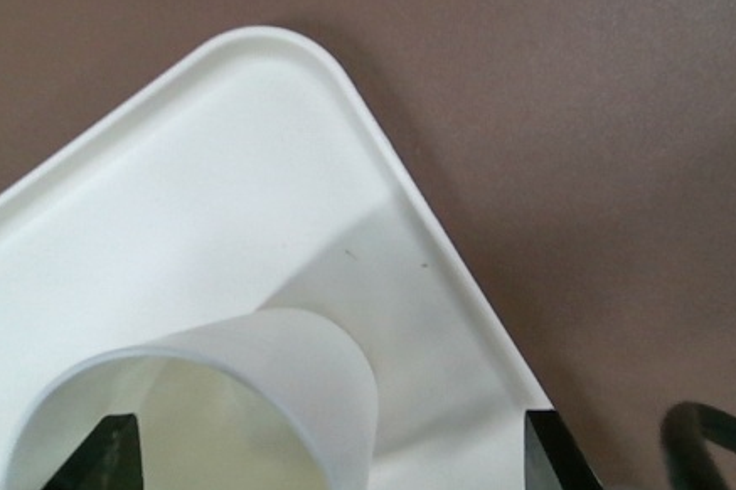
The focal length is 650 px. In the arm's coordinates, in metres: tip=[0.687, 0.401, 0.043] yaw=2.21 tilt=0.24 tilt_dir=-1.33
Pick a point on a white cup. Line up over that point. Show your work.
White cup: pixel (266, 384)
Going straight down, the gripper lands at: (339, 411)
Offset right in the picture ~ -0.008 m
Offset up in the picture ~ 0.016 m
Picture right, in the arm's axes = (cos(yaw), sin(yaw)) = (cos(2.21), sin(2.21)) = (-0.597, 0.803)
Picture up, in the arm's axes = (-sin(yaw), cos(yaw)) = (-0.803, -0.597)
Move = offset right * picture right + offset up * picture up = -0.008 * (-0.597, 0.803) + 0.016 * (-0.803, -0.597) = (-0.008, -0.016) m
Goal = tip + move = (0.687, 0.401) + (-0.008, -0.016) = (0.679, 0.385) m
Length of the move = sqrt((-0.008)**2 + (-0.016)**2) = 0.018 m
Lined up to begin with (within 0.02 m)? 0.018 < 0.02, so yes
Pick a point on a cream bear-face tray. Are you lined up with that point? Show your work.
Cream bear-face tray: pixel (245, 189)
Going straight down, the gripper lands at: (339, 411)
Offset right in the picture ~ -0.041 m
Offset up in the picture ~ 0.058 m
Picture right, in the arm's axes = (cos(yaw), sin(yaw)) = (cos(2.21), sin(2.21)) = (-0.597, 0.803)
Picture up, in the arm's axes = (-sin(yaw), cos(yaw)) = (-0.803, -0.597)
Move = offset right * picture right + offset up * picture up = -0.041 * (-0.597, 0.803) + 0.058 * (-0.803, -0.597) = (-0.022, -0.068) m
Goal = tip + move = (0.687, 0.401) + (-0.022, -0.068) = (0.665, 0.333) m
Length of the move = sqrt((-0.022)**2 + (-0.068)**2) = 0.071 m
Lined up (within 0.02 m)? 0.071 >= 0.02, so no
